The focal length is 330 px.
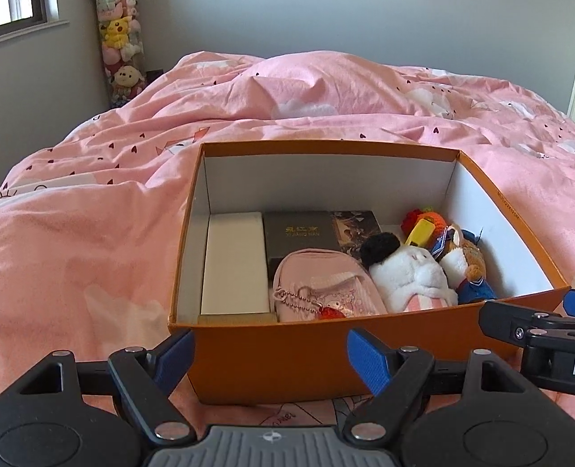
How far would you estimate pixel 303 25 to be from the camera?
169.2cm

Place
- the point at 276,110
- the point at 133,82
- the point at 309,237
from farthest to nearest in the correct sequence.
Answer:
the point at 133,82
the point at 276,110
the point at 309,237

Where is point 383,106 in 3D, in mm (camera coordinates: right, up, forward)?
(189, 248, 603)

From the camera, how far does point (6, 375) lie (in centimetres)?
12.2

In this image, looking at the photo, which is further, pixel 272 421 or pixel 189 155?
pixel 189 155

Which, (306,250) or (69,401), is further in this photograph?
(306,250)

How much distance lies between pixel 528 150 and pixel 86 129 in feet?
2.91

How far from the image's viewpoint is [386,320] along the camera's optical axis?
165 millimetres

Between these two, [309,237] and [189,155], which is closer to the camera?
[309,237]

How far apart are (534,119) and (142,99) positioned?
1.15 m

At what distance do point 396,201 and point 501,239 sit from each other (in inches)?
5.09

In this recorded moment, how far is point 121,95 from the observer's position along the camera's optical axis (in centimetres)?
162.3

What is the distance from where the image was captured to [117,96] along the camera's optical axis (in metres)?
1.62

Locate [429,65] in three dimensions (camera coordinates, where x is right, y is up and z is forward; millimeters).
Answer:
(849, 1003, 1680)

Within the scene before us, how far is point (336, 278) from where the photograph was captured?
0.24 metres

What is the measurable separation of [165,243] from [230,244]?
74mm

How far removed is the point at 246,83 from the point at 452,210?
18.10 inches

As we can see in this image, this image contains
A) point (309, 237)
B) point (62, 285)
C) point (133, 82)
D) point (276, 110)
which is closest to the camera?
point (62, 285)

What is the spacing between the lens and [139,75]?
1617 mm

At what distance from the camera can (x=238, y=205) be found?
34.5cm

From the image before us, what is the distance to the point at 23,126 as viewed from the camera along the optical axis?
107.9 centimetres

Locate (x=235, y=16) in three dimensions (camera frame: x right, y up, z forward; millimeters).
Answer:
(-292, 1310, 1693)

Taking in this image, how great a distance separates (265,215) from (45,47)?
1.65 meters
